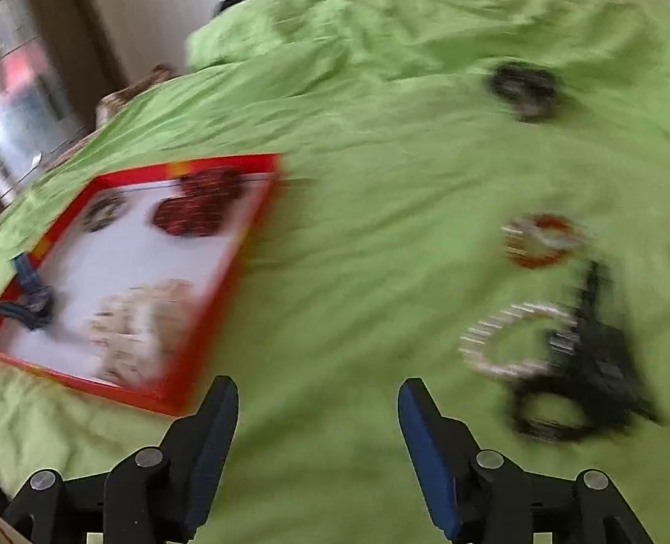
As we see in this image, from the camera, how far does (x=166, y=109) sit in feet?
1.882

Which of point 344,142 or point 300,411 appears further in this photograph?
point 344,142

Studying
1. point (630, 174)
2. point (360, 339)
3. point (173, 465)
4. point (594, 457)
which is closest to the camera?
point (173, 465)

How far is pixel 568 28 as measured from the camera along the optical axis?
0.387 meters

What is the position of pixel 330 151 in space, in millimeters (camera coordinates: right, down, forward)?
(-5, -132, 398)

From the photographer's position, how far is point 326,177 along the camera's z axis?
0.362 m

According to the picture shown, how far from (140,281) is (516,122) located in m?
0.436

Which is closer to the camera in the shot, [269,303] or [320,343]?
[320,343]

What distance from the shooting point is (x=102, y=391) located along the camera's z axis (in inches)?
7.82

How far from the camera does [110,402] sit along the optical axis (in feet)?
0.685

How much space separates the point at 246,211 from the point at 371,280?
0.147m

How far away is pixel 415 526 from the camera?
0.462 feet

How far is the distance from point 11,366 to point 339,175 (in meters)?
0.365

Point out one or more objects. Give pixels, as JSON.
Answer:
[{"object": "pearl ring", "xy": [506, 342]}]

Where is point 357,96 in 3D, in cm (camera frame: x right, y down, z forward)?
(3.5, -25.8, 51.0)

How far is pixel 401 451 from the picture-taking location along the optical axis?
170mm

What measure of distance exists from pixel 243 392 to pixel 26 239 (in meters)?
0.423

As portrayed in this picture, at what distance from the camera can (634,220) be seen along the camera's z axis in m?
0.254
